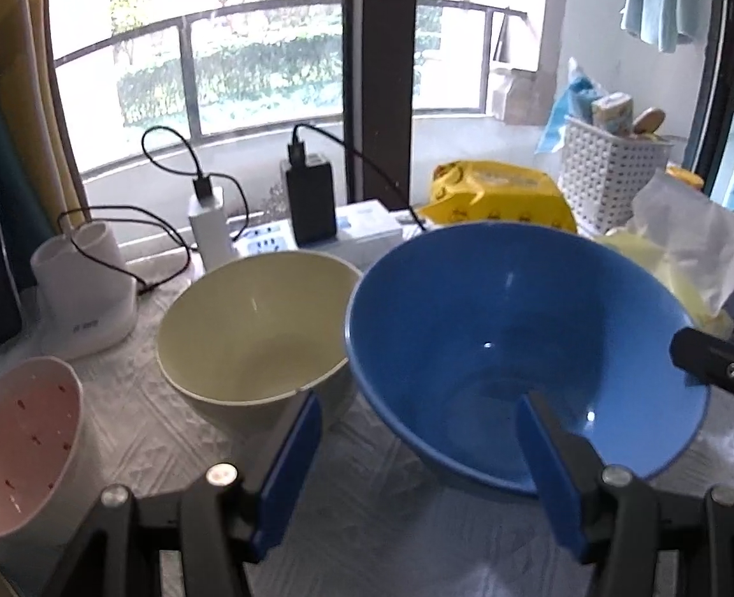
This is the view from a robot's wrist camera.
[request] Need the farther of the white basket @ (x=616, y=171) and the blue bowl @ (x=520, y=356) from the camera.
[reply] white basket
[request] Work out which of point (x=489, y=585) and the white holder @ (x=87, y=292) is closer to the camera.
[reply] point (x=489, y=585)
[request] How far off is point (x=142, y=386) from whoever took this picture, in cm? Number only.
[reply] 23.7
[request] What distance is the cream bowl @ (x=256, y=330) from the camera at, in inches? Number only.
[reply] 9.6
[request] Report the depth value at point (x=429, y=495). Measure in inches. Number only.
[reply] 7.0
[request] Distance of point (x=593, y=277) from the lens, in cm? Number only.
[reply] 19.8
